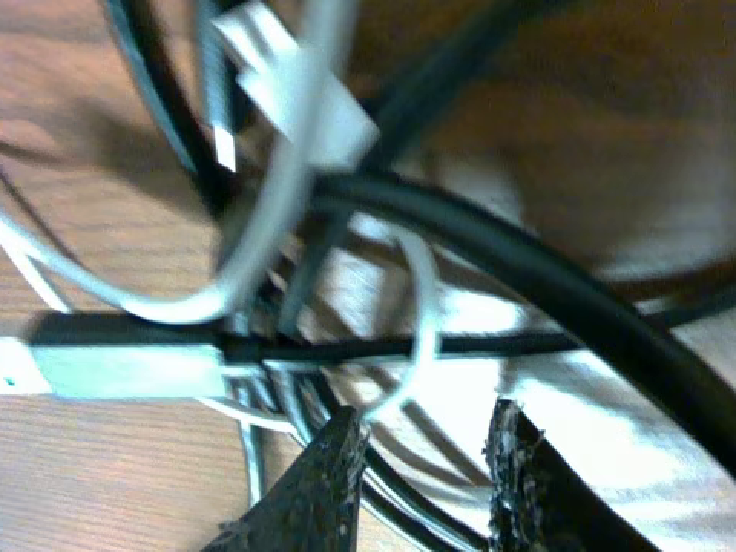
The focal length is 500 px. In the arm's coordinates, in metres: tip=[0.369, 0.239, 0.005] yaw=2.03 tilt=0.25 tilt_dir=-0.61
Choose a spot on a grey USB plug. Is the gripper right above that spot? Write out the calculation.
Grey USB plug: at (100, 368)
Where the gripper would land: (431, 397)
Offset right in the picture ≈ -0.066 m
Offset up in the picture ≈ 0.010 m
Picture right, in the arm's axes = (cos(yaw), sin(yaw)) = (cos(2.03), sin(2.03)) = (-0.443, 0.896)
Picture up, in the arm's axes = (-sin(yaw), cos(yaw)) = (-0.896, -0.443)
Move = offset right · picture right + offset up · picture up = -0.066 · (-0.443, 0.896) + 0.010 · (-0.896, -0.443) = (0.020, -0.064) m
Goal = tip + move = (0.369, 0.239) + (0.020, -0.064) = (0.389, 0.175) m
Distance to move = √(0.020² + (-0.064)²) = 0.067 m
Lined up (within 0.02 m)? 0.067 ≥ 0.02, so no
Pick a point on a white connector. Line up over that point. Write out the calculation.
White connector: at (290, 83)
Where the gripper would land: (431, 397)
Offset right in the picture ≈ -0.021 m
Offset up in the picture ≈ 0.065 m
Picture right, in the arm's axes = (cos(yaw), sin(yaw)) = (cos(2.03), sin(2.03)) = (-0.443, 0.896)
Picture up, in the arm's axes = (-sin(yaw), cos(yaw)) = (-0.896, -0.443)
Move = offset right · picture right + offset up · picture up = -0.021 · (-0.443, 0.896) + 0.065 · (-0.896, -0.443) = (-0.049, -0.048) m
Goal = tip + move = (0.369, 0.239) + (-0.049, -0.048) = (0.320, 0.191) m
Distance to move = √((-0.049)² + (-0.048)²) = 0.069 m
Lined up before moving (within 0.02 m)? 0.069 ≥ 0.02, so no
